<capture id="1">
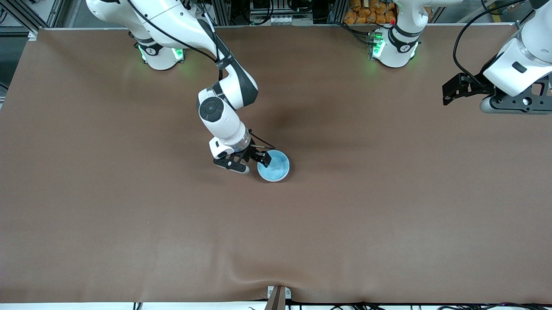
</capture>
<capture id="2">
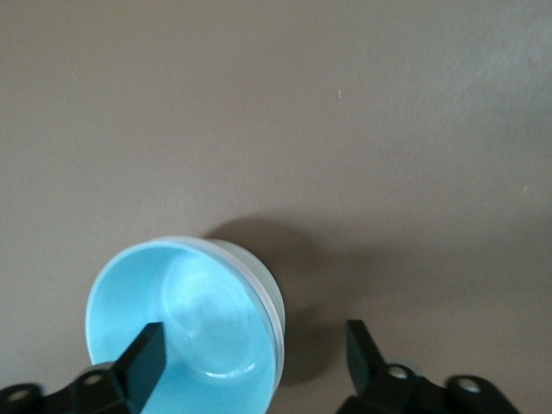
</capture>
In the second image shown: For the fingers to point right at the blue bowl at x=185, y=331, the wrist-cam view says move down.
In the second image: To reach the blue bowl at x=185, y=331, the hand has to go left.
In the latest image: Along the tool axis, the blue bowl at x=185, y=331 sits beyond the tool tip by 0.048 metres.
